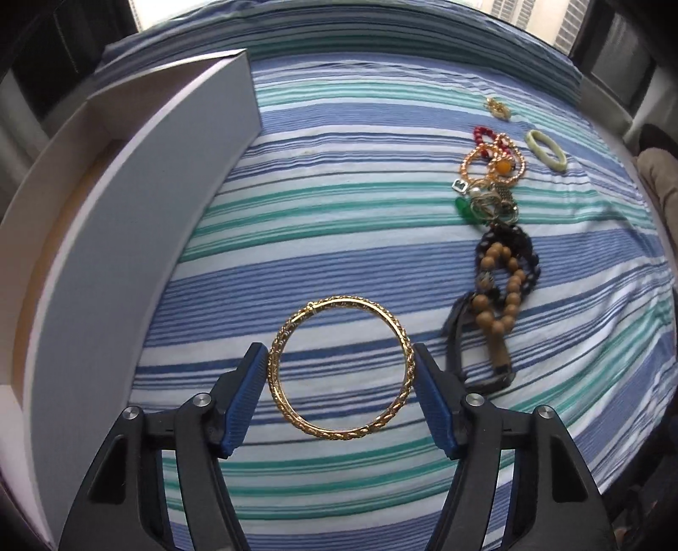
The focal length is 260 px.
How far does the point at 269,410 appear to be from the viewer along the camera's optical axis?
0.151 m

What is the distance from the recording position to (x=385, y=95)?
0.273 metres

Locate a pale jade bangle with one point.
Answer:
(547, 151)

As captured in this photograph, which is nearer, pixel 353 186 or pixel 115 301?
pixel 115 301

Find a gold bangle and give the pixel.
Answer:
(339, 302)

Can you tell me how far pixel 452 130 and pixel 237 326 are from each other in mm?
303

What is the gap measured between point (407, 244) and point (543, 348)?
0.492 feet

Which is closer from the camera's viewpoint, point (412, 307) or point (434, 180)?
point (412, 307)

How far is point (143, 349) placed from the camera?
0.159m

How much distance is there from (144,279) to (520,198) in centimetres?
34.9

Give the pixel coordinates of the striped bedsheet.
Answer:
[339,204]

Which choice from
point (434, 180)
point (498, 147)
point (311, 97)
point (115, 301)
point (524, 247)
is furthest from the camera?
point (311, 97)

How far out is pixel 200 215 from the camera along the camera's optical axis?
196 millimetres

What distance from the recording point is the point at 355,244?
194mm

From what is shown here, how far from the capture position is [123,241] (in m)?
0.121

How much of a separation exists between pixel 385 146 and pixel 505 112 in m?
0.239

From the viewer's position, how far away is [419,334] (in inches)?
6.71

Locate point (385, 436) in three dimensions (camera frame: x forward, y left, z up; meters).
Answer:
(0.146, -0.031, -0.100)

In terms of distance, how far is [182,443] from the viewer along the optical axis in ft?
0.166

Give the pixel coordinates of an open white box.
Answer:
(140, 237)

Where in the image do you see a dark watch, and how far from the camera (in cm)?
[458,339], 14.9 cm

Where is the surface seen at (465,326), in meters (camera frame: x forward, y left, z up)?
(0.172, -0.093, -0.033)
